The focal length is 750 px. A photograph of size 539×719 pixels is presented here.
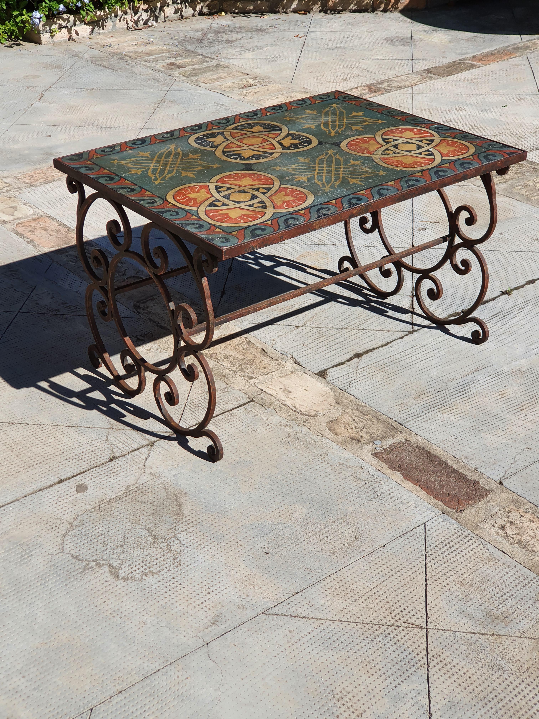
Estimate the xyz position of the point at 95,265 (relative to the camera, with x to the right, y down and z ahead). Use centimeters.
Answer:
(-85, -46, 367)

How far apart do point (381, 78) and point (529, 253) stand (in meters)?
3.98

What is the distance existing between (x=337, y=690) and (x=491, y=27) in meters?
9.70

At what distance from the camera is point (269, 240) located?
2842 mm

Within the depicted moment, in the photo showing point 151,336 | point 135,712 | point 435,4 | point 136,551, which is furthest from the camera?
point 435,4

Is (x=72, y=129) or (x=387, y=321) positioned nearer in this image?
(x=387, y=321)

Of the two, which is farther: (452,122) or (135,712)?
(452,122)

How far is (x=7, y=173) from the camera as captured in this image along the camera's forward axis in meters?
6.14

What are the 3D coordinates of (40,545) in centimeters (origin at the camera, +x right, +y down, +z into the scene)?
(-89, 72, 291)

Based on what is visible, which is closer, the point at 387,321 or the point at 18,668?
the point at 18,668

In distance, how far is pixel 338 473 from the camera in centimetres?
325

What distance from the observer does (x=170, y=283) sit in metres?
4.71

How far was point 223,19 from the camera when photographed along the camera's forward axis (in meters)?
10.6

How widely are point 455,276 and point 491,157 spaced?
1.29 m

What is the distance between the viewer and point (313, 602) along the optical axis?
2682mm

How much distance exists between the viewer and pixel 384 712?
7.65 feet

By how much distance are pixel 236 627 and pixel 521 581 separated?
106 cm

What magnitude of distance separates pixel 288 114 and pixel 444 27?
697cm

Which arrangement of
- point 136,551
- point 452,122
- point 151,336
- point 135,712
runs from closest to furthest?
point 135,712, point 136,551, point 151,336, point 452,122

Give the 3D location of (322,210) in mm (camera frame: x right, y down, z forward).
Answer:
(214, -602, 3031)

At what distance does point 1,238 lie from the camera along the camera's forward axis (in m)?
5.17

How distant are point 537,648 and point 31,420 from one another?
2.37 metres

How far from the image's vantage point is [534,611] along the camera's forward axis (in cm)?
264
